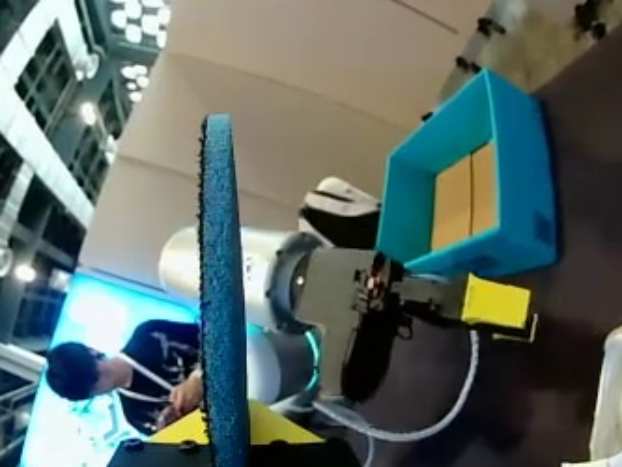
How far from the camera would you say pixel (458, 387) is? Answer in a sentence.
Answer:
The range from the camera to pixel (458, 387) is 25.0 inches.
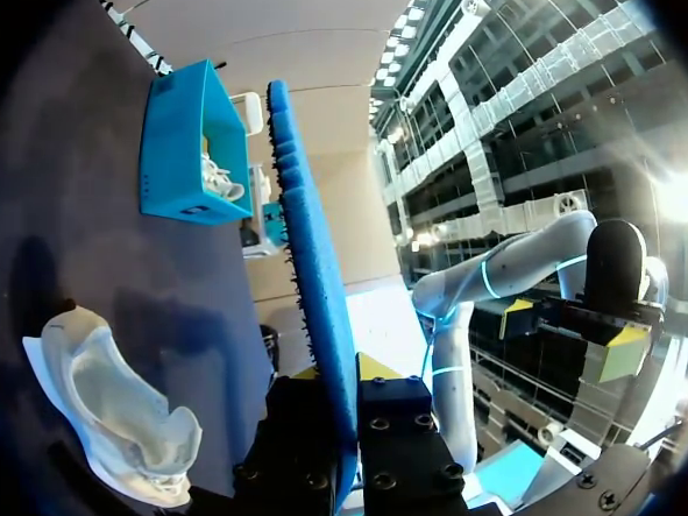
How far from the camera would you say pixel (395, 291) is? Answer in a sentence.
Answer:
The range from the camera to pixel (395, 291) is 82.9 inches.
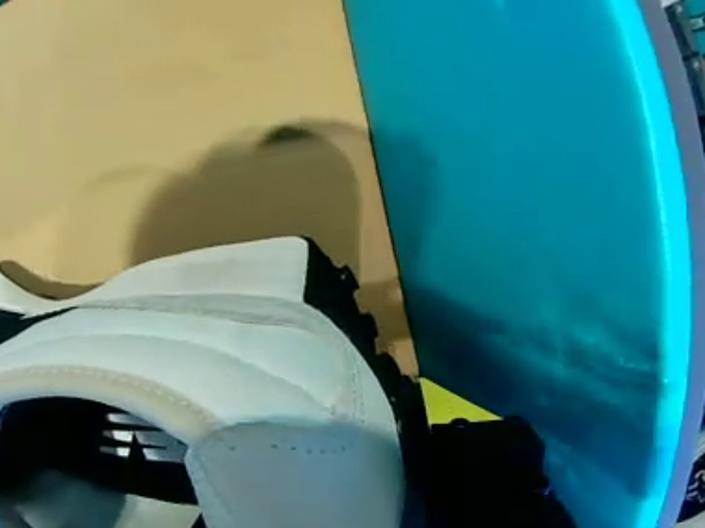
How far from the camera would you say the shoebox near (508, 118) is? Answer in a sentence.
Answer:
The range from the camera to the shoebox near (508, 118) is 3.1 inches.
